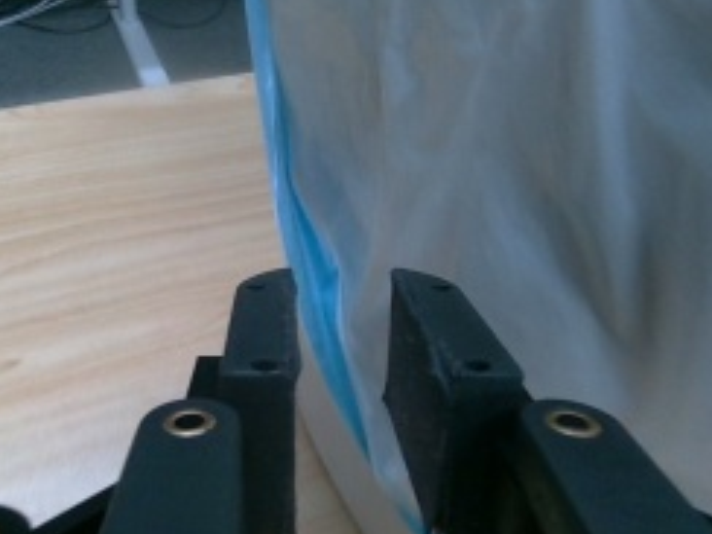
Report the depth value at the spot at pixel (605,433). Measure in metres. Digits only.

0.072

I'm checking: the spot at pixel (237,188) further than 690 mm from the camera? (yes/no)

no

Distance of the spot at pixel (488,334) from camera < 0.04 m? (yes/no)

no

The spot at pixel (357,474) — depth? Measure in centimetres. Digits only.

21.2

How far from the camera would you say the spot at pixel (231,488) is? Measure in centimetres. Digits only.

5.8

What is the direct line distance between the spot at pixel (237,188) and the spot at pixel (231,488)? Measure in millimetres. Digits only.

271

